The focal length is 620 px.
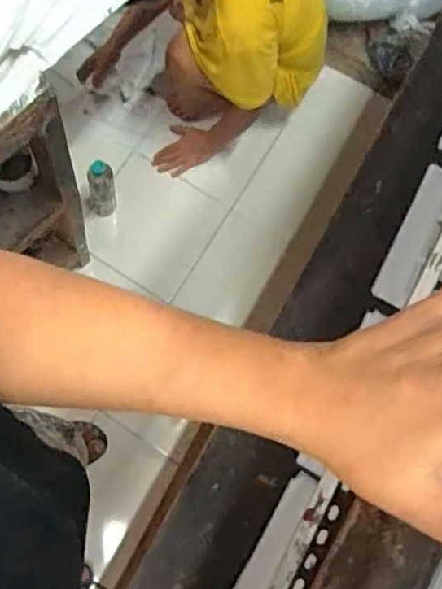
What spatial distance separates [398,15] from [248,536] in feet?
5.021

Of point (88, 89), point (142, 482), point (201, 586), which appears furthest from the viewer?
point (88, 89)

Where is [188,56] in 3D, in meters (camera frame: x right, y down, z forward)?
(-0.073, -0.530, 1.335)

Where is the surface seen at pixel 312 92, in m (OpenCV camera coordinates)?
(0.257, -0.581, 1.775)

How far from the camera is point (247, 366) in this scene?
1.158ft

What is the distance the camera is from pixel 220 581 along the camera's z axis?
97.8 cm

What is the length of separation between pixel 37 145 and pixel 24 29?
0.951 ft

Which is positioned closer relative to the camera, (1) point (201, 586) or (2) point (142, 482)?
(1) point (201, 586)

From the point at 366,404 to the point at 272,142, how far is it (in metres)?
1.464

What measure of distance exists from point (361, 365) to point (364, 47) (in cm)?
179.4

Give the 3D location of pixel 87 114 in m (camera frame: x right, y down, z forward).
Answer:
(-0.374, -0.506, 1.661)

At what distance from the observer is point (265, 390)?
1.146 ft

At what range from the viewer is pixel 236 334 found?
0.370 m

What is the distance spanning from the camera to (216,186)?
1.659 meters

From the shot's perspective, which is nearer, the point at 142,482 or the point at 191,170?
the point at 142,482

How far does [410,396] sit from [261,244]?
1385mm

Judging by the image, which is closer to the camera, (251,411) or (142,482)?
(251,411)

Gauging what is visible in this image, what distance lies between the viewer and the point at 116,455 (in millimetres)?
1469

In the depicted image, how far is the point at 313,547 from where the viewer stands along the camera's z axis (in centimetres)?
62.8

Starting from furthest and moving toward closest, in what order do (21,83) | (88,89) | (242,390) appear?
(88,89) > (21,83) > (242,390)

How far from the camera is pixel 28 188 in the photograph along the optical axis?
42.83 inches

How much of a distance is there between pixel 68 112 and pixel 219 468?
3.567 feet

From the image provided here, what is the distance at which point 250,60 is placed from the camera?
1.278m
